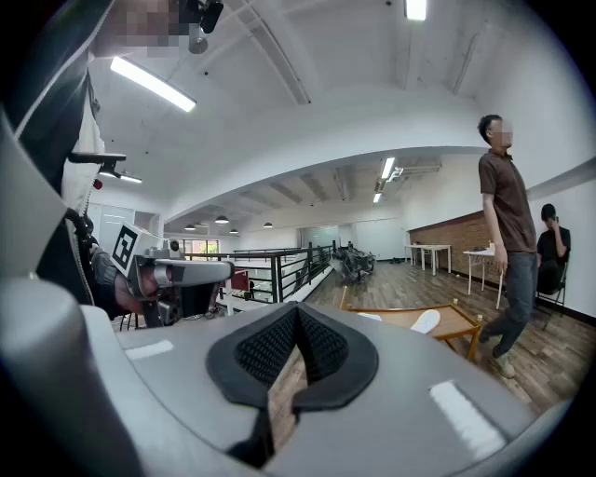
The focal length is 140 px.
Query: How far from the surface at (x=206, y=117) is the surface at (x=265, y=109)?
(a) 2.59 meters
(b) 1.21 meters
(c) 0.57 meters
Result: b
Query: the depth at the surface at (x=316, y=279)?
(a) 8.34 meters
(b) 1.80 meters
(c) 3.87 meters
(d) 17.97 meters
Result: c
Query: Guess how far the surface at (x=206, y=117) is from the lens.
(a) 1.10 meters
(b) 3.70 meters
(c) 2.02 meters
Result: c
